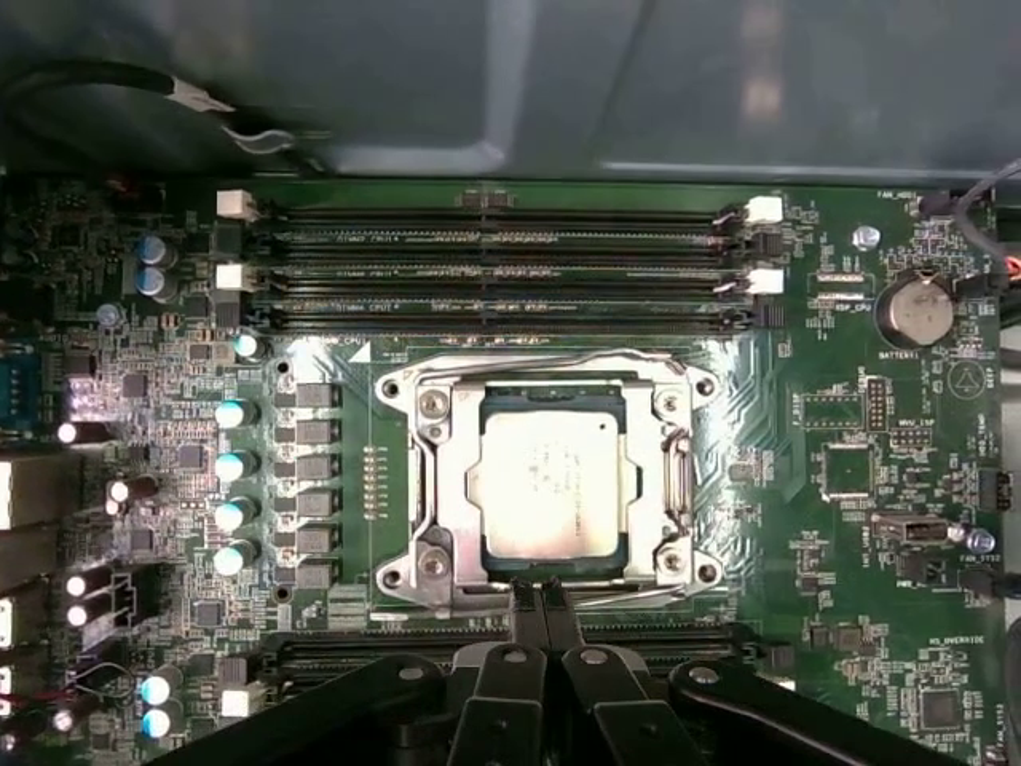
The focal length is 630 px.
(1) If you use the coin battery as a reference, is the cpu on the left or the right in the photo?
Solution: left
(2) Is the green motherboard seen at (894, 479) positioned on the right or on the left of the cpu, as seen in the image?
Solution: right
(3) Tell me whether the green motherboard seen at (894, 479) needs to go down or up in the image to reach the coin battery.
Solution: up
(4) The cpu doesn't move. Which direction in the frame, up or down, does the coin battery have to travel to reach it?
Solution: down
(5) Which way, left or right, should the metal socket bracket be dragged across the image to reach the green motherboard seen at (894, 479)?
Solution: right
